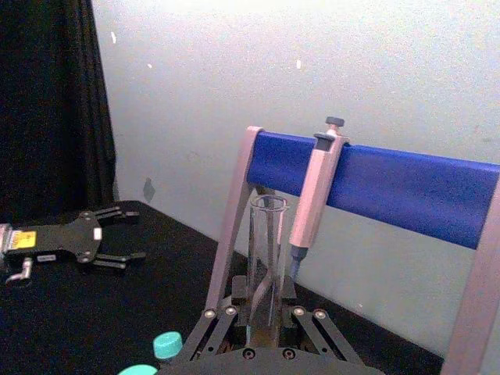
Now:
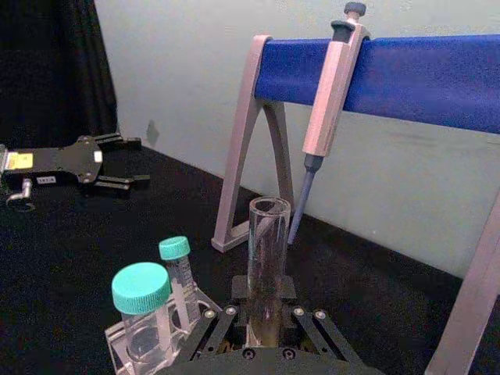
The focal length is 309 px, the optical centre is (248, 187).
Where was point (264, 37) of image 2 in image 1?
[257, 128]
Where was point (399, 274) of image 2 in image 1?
[383, 351]
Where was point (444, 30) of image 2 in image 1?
[413, 133]
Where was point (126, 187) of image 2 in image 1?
[123, 265]
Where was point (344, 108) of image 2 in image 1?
[327, 203]
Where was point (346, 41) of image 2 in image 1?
[327, 150]
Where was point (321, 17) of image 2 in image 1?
[309, 106]
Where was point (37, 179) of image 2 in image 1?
[38, 257]
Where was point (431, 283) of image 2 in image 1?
[414, 361]
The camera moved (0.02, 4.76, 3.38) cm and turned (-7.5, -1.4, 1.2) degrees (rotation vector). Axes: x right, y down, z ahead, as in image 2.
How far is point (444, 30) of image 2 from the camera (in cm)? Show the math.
Match in image 1: (413, 133)
Lens distortion: small
Corrected for the turn = (413, 133) rotated by (7.5, 1.4, -1.2) degrees = (427, 85)
Disparity in y = 85 − 30 = 55 px
Pixels from centre = 85 − 187 = -102 px
Depth = (focal length × move down − pixels from centre × move ahead) ÷ disparity = (309 × 4.76 − (-102) × 3.38) ÷ 55 = (1470.84 − (-344.76)) ÷ 55 = 1815.6 ÷ 55 = 33.0 cm
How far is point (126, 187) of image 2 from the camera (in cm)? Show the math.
Match in image 1: (123, 265)
Lens distortion: small
Corrected for the turn = (123, 265) rotated by (7.5, 1.4, -1.2) degrees = (136, 225)
Disparity in y = 225 − 187 = 38 px
Pixels from centre = 225 − 187 = 38 px
Depth = (focal length × move down − pixels from centre × move ahead) ÷ disparity = (309 × 4.76 − 38 × 3.38) ÷ 38 = (1470.84 − 128.44) ÷ 38 = 1342.4 ÷ 38 = 35.3 cm
